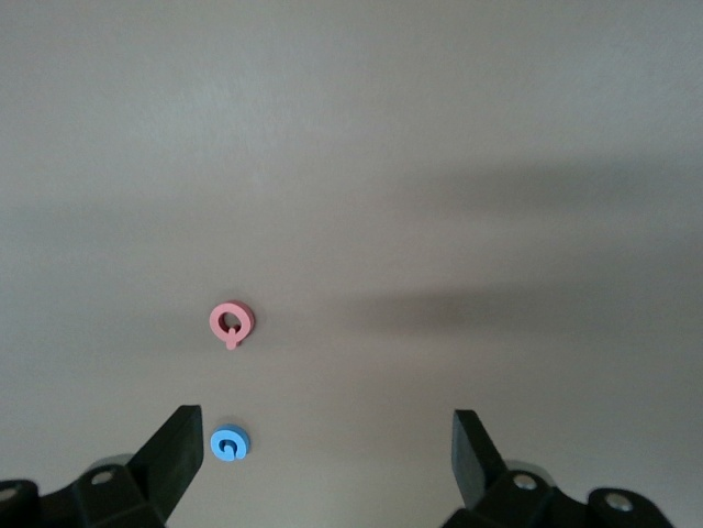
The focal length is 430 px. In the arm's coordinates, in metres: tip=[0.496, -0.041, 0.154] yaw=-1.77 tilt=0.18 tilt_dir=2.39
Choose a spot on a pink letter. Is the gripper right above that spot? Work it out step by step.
Pink letter: at (231, 323)
Spot straight below the gripper: (362, 298)
Gap right in the picture ≈ -0.105 m
Gap up in the picture ≈ -0.023 m
Picture right, in the arm's axes = (cos(yaw), sin(yaw)) = (cos(-1.77), sin(-1.77)) = (-0.198, -0.980)
Picture up, in the arm's axes = (-sin(yaw), cos(yaw)) = (0.980, -0.198)
Move = gap right × picture right + gap up × picture up = -0.105 × (-0.198, -0.980) + (-0.023) × (0.980, -0.198) = (-0.002, 0.107) m
New position = tip + move = (0.496, -0.041) + (-0.002, 0.107) = (0.494, 0.066) m
Distance to move = √((-0.002)² + 0.107²) = 0.107 m
Lined up (within 0.02 m)? 0.107 ≥ 0.02, so no
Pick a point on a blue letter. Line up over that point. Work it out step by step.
Blue letter: at (229, 442)
Spot straight below the gripper: (362, 298)
Gap right in the picture ≈ -0.118 m
Gap up in the picture ≈ -0.134 m
Picture right, in the arm's axes = (cos(yaw), sin(yaw)) = (cos(-1.77), sin(-1.77)) = (-0.198, -0.980)
Picture up, in the arm's axes = (-sin(yaw), cos(yaw)) = (0.980, -0.198)
Move = gap right × picture right + gap up × picture up = -0.118 × (-0.198, -0.980) + (-0.134) × (0.980, -0.198) = (-0.108, 0.142) m
New position = tip + move = (0.496, -0.041) + (-0.108, 0.142) = (0.388, 0.101) m
Distance to move = √((-0.108)² + 0.142²) = 0.178 m
Lined up to begin with (within 0.02 m)? 0.178 ≥ 0.02, so no
